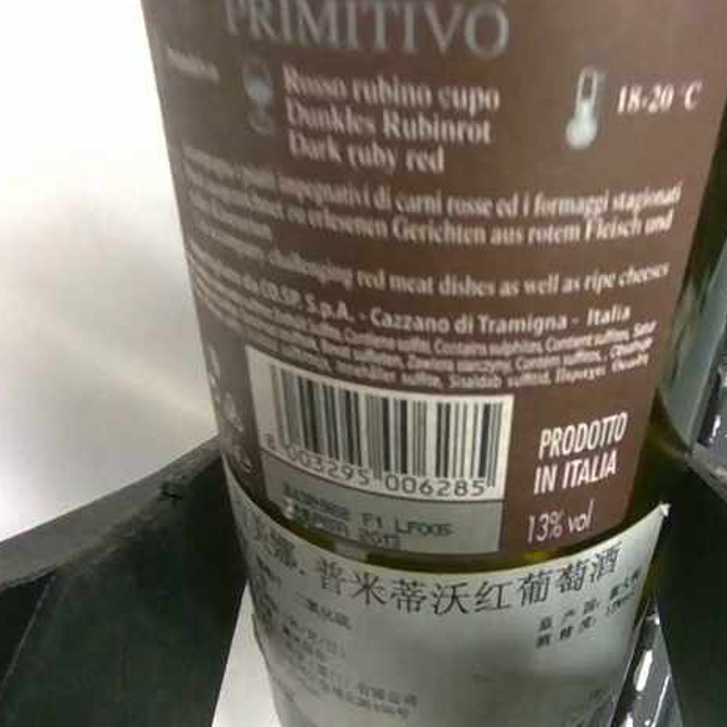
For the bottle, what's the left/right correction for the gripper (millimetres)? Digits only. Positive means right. +3
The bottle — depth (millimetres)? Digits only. 55
